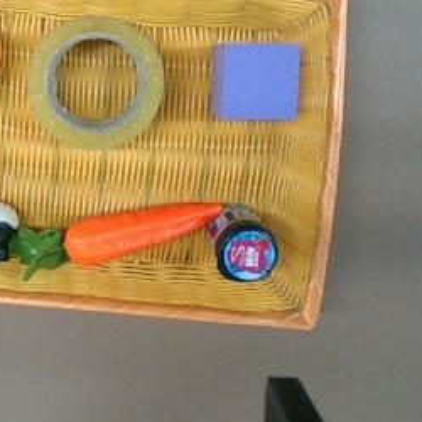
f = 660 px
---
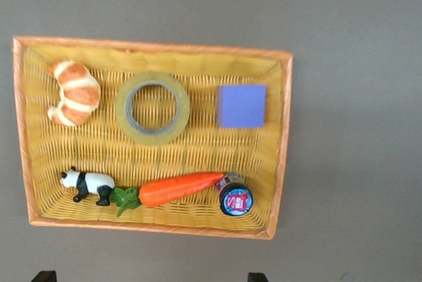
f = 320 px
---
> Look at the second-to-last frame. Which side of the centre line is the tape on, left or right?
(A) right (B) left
B
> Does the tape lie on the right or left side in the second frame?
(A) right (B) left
B
